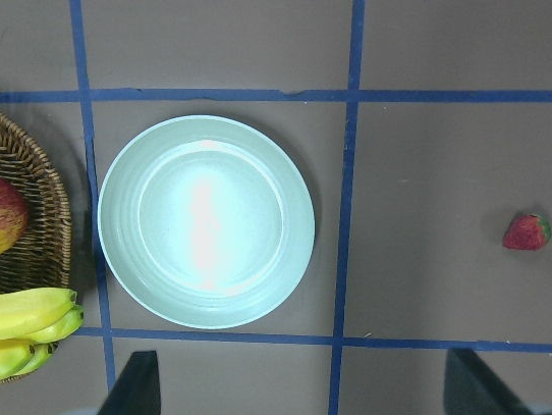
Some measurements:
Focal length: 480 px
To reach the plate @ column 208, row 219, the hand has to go left.
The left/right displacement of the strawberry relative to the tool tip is 210 millimetres to the right.
